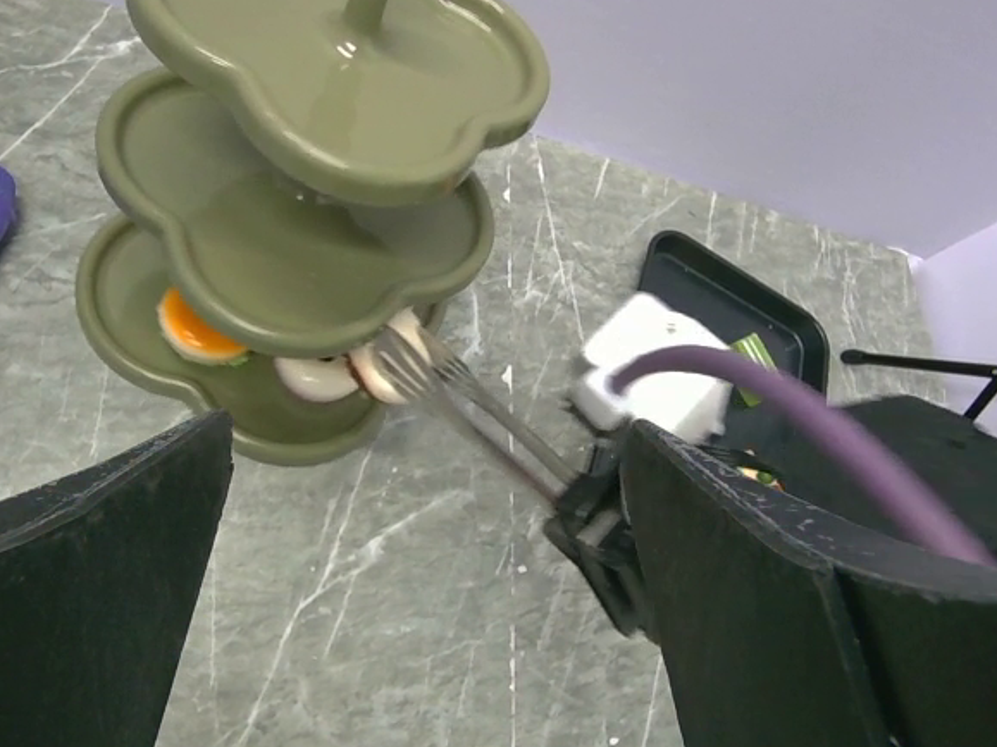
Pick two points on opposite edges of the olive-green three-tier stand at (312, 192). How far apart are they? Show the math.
True size ≈ 24.1 cm
Endpoints: (97, 152), (491, 225)
Apparent size = √((491 − 97)² + (225 − 152)²) = 401 px
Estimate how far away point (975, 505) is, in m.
0.164
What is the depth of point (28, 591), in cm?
7.9
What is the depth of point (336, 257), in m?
0.409
